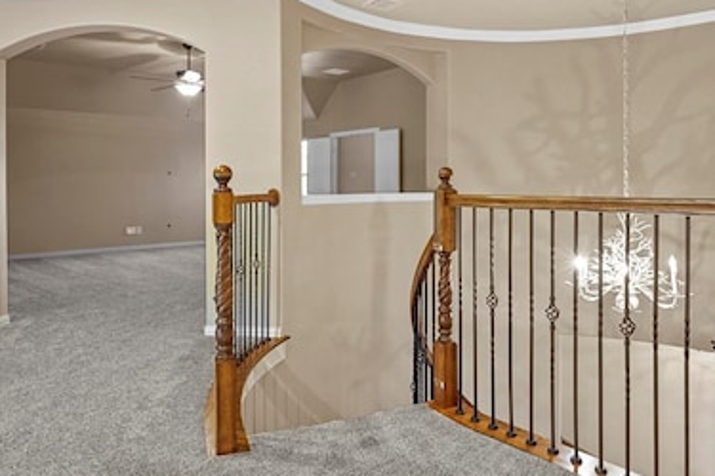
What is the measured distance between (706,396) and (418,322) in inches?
158

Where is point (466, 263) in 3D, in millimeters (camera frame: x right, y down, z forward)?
(1145, 252, 6206)

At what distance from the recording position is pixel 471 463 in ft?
8.02

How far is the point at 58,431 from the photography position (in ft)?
8.99

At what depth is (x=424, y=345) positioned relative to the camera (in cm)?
421

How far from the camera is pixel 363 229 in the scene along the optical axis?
5372 millimetres

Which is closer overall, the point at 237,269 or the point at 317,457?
the point at 317,457

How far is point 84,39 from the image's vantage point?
22.3 feet

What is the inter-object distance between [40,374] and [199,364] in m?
0.90

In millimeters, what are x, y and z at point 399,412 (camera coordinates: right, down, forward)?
(201, 836, 2923)

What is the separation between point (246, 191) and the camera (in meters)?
4.32

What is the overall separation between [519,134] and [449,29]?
1.32m

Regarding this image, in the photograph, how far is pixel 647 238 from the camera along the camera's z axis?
555 cm

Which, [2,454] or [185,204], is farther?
[185,204]

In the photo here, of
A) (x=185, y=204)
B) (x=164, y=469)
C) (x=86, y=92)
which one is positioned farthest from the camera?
(x=185, y=204)

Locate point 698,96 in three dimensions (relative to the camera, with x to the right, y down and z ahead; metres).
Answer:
(3.19, -1.34, 5.36)

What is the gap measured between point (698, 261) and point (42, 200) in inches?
336

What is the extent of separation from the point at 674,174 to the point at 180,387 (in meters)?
4.82

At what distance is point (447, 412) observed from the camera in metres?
2.94

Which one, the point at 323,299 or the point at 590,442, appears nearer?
the point at 323,299

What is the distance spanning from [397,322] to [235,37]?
120 inches

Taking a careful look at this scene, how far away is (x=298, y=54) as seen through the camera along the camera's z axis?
4460 millimetres

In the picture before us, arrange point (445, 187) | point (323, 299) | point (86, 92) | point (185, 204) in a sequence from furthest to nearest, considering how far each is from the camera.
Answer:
point (185, 204), point (86, 92), point (323, 299), point (445, 187)
